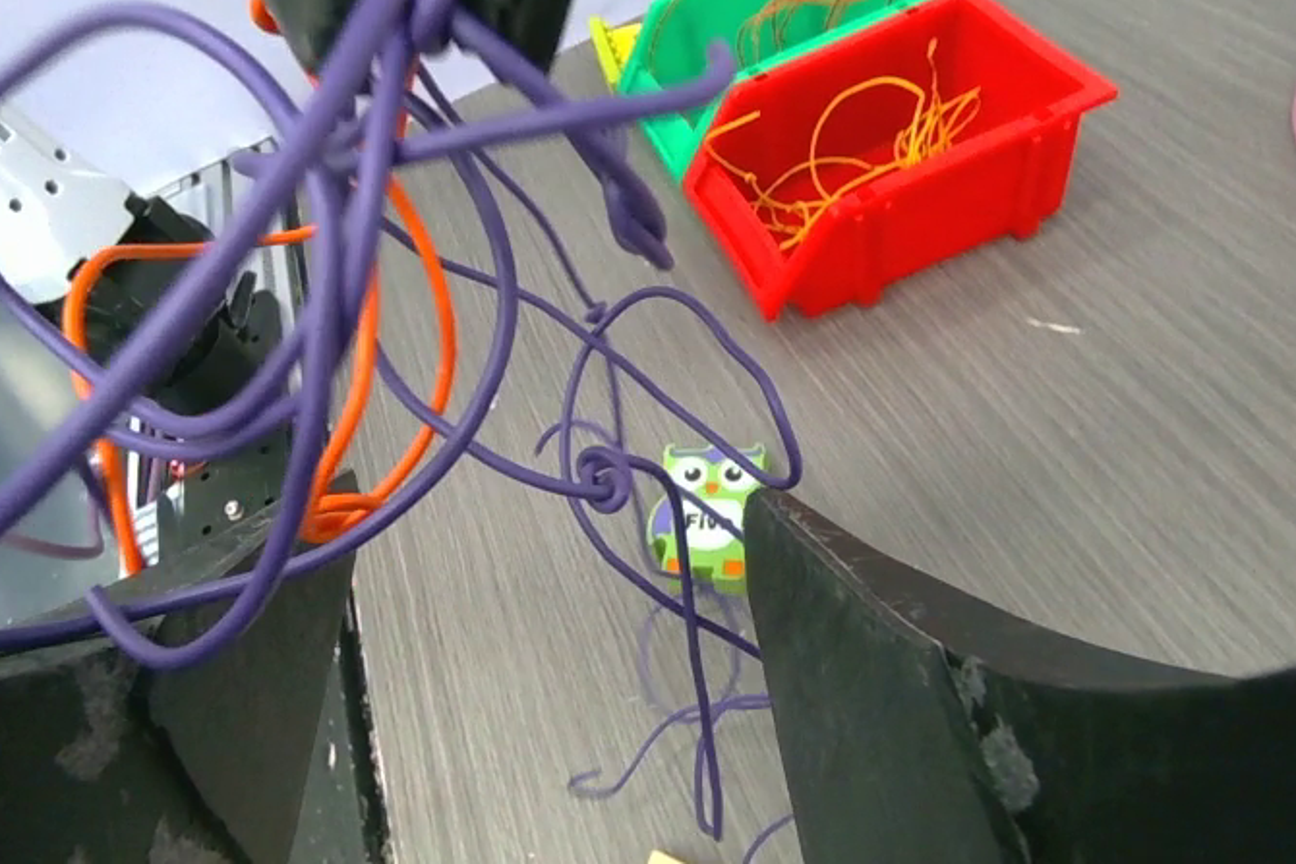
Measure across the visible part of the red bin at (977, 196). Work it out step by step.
Real size ~ 13.2 cm
Opposite edges: (854, 35), (951, 256)
Size in pixels = sqrt((951 - 854)**2 + (256 - 35)**2) = 241 px
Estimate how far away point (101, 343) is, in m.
0.410
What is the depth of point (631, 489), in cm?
41.2
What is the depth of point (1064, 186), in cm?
45.0
